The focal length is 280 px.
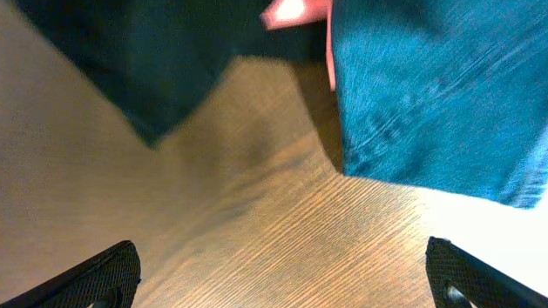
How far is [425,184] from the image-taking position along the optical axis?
0.558 feet

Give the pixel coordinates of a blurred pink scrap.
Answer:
(293,11)

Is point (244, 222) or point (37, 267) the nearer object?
point (244, 222)

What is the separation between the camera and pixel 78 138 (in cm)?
19.5

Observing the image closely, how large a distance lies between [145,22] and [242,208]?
13.4 cm

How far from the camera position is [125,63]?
180 millimetres

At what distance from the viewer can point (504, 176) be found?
0.166 m

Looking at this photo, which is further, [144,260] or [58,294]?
[144,260]

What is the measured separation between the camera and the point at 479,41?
0.493ft

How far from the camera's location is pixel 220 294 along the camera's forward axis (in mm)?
200

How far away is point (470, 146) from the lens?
0.544 ft

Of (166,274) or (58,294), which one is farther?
(166,274)

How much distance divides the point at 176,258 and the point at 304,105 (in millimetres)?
139

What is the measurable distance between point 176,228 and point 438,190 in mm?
174

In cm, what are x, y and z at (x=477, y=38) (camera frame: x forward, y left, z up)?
(15.0, -10.9, 6.2)

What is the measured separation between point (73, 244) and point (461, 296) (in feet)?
0.789

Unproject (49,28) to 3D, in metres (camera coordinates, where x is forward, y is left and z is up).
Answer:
(0.185, 0.149, 0.083)

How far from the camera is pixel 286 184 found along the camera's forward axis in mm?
184
